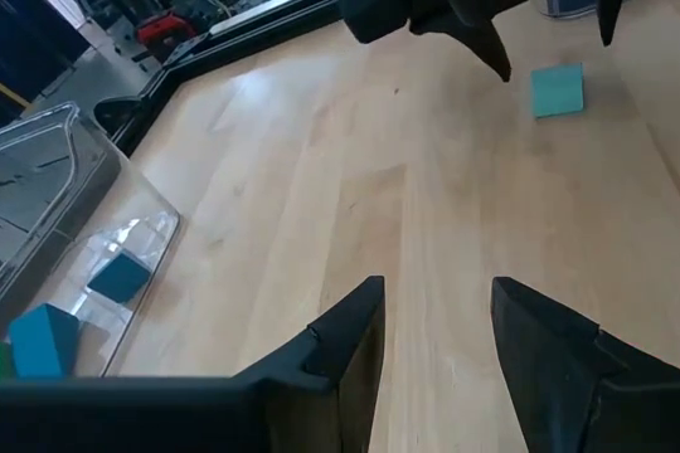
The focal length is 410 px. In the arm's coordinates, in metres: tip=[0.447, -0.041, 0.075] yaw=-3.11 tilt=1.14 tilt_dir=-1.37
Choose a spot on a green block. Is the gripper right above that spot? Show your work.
Green block: at (557, 82)
Going straight down, the gripper lands at: (496, 403)
Gap right in the picture: about 0.069 m
Gap up in the picture: about 0.169 m
Picture right, in the arm's axes = (cos(yaw), sin(yaw)) = (cos(-3.11), sin(-3.11)) = (-1.000, -0.032)
Picture up, in the arm's axes = (-sin(yaw), cos(yaw)) = (0.032, -1.000)
Move = gap right * picture right + gap up * picture up = 0.069 * (-1.000, -0.032) + 0.169 * (0.032, -1.000) = (-0.064, -0.171) m
Goal = tip + move = (0.447, -0.041) + (-0.064, -0.171) = (0.383, -0.212) m
Length of the move = sqrt((-0.064)^2 + (-0.171)^2) = 0.183 m
Lined up (within 0.02 m)? 0.183 >= 0.02, so no
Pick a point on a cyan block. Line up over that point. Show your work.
Cyan block: at (120, 278)
Going straight down, the gripper lands at: (496, 403)
Gap right in the picture: about -0.249 m
Gap up in the picture: about 0.115 m
Picture right, in the arm's axes = (cos(yaw), sin(yaw)) = (cos(-3.11), sin(-3.11)) = (-1.000, -0.032)
Picture up, in the arm's axes = (-sin(yaw), cos(yaw)) = (0.032, -1.000)
Move = gap right * picture right + gap up * picture up = -0.249 * (-1.000, -0.032) + 0.115 * (0.032, -1.000) = (0.253, -0.107) m
Goal = tip + move = (0.447, -0.041) + (0.253, -0.107) = (0.700, -0.148) m
Length of the move = sqrt(0.253^2 + (-0.107)^2) = 0.275 m
Lined up before moving (within 0.02 m)? 0.275 >= 0.02, so no
